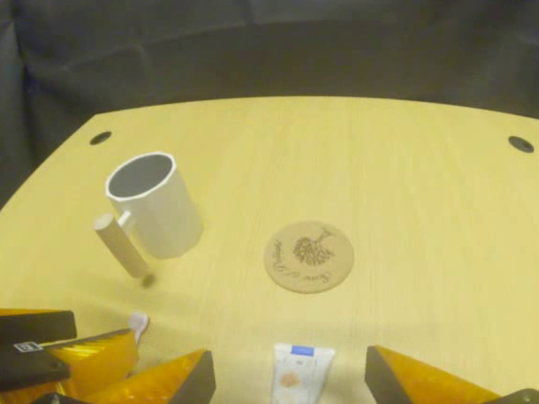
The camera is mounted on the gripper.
- Edge to edge, how wide is the coaster (cm)?
= 9.1
- How far away does the coaster sit from the point where this was shot (cm)?
= 30.4
- Can you measure the toothpaste located at x=302, y=362 to the coaster located at x=311, y=252 (cm)?
= 13.4
- For my depth test, please say which of the cup and the toothpaste is the farther object.
= cup
